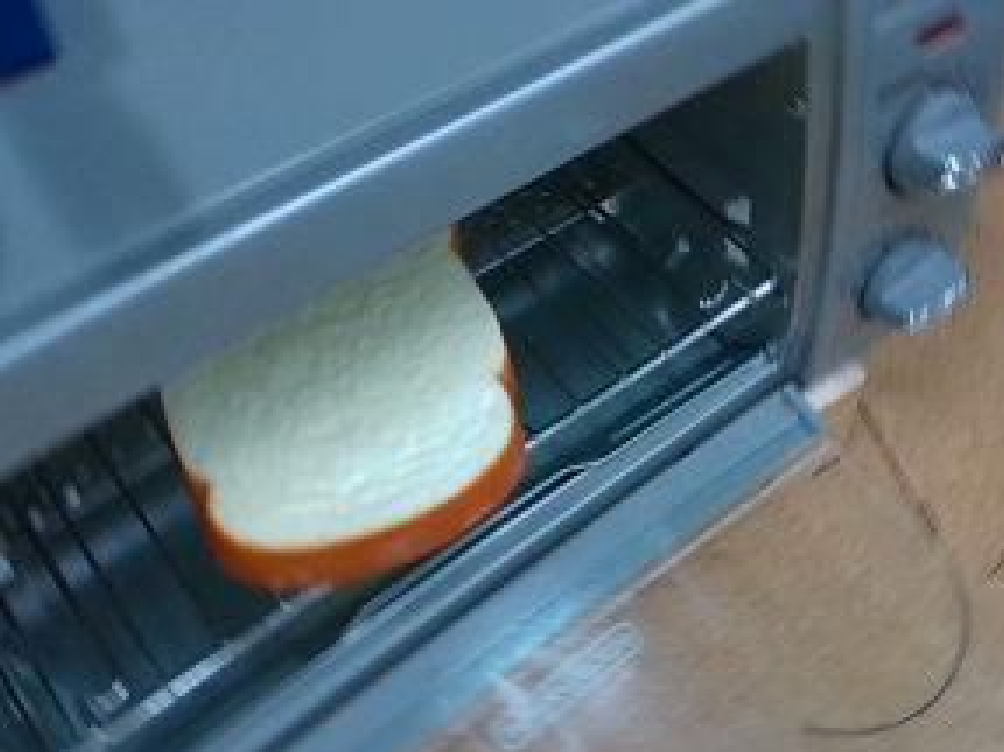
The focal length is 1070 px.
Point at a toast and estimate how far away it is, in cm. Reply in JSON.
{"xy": [351, 428], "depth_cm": 30.9}
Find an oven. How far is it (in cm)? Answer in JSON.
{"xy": [281, 141], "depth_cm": 24.4}
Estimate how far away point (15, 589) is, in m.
0.36
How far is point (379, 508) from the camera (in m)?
0.30
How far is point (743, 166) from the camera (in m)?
0.36
